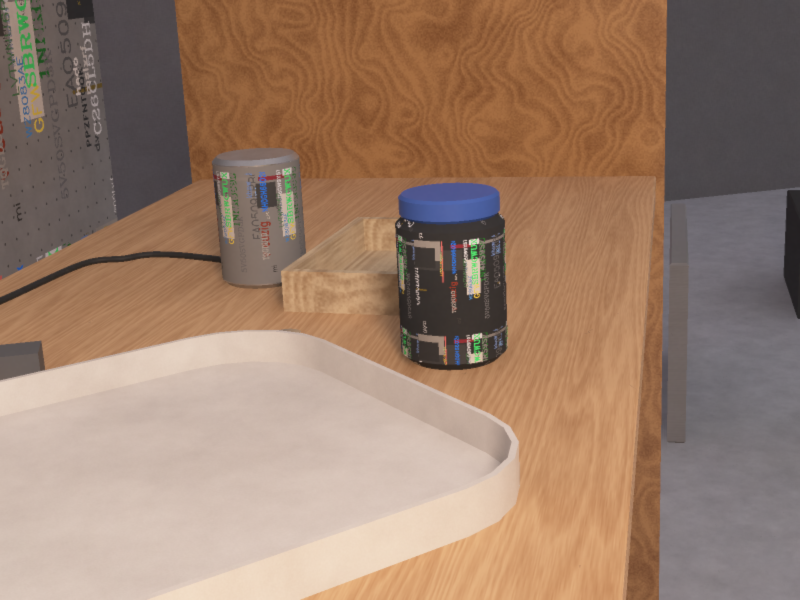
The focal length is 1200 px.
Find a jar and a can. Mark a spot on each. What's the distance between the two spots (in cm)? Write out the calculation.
Jar: pixel (451, 275), depth ≈ 77.5 cm
Can: pixel (258, 215), depth ≈ 100.1 cm
Difference in the image plane ≈ 16.1 cm
Depth difference = 100.1 − 77.5 = 22.6 cm
Distance = √(difference in the image plane² + depth difference²) = √(16.1² + 22.6²) = 27.7 cm
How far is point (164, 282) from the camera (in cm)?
105.8
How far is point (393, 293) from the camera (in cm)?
92.3
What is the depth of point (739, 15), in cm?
462.4
